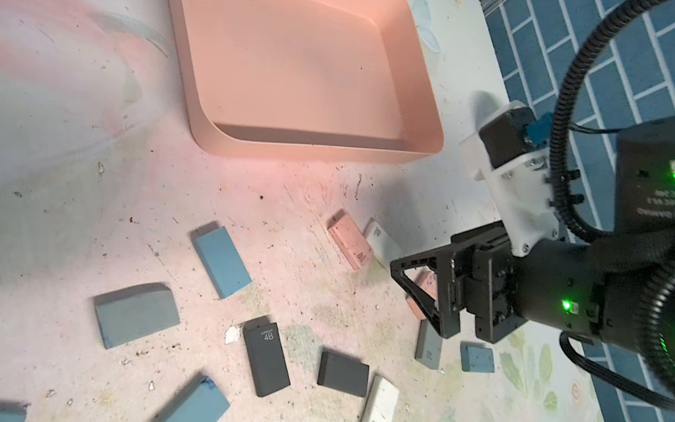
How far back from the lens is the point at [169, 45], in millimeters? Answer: Estimated at 295 millimeters.
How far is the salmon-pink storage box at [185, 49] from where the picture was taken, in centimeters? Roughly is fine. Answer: 27 centimeters or so.
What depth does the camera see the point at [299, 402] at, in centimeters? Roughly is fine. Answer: The depth is 28 centimeters.
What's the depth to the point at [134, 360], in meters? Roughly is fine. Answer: Somewhere near 0.22 meters.
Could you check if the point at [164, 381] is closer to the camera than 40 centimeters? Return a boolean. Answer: True
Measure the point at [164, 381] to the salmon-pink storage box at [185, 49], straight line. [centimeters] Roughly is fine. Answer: roughly 21 centimeters
